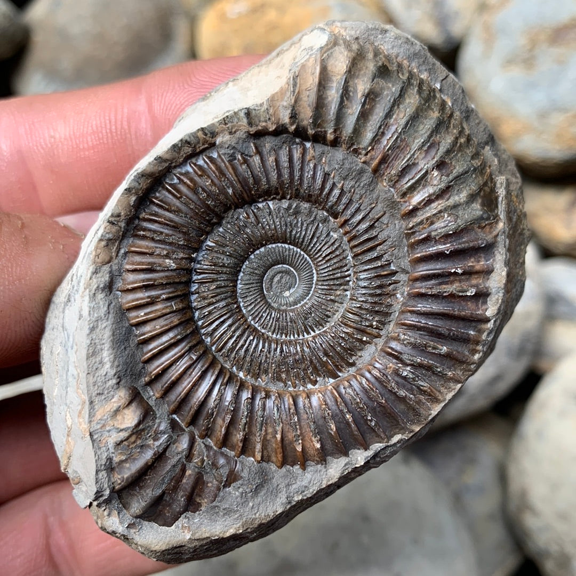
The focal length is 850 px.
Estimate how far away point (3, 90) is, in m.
0.222
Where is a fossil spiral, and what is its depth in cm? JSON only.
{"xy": [286, 290], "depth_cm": 12.3}
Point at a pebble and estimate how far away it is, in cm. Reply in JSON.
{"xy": [505, 352], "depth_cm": 18.1}
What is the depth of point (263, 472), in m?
0.123
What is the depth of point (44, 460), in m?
0.164
